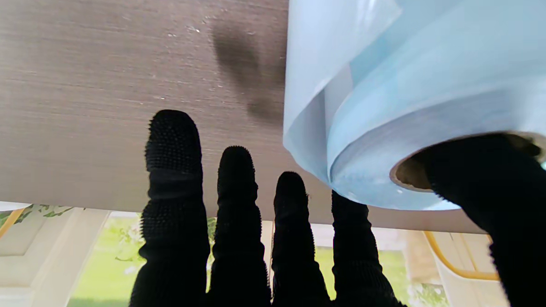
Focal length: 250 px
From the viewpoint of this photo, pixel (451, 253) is fifteen inches away.
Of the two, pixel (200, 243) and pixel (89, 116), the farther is pixel (89, 116).
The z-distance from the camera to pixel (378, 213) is thirteen inches.
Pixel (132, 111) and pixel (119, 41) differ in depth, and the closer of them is pixel (119, 41).
